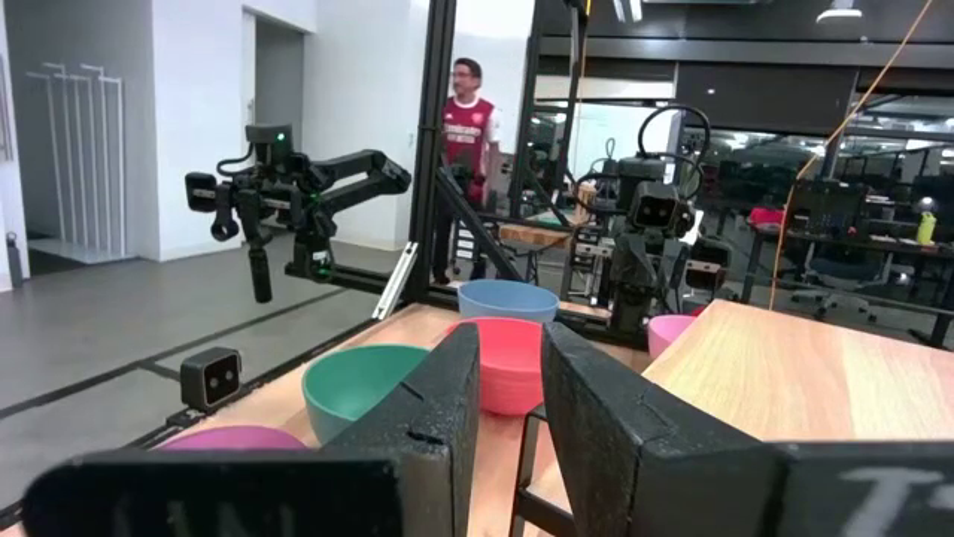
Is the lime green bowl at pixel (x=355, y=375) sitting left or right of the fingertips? Left
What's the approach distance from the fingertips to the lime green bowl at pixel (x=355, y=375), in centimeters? 30.4 cm
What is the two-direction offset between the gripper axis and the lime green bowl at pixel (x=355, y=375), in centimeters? 12.4 cm left and 20.4 cm down
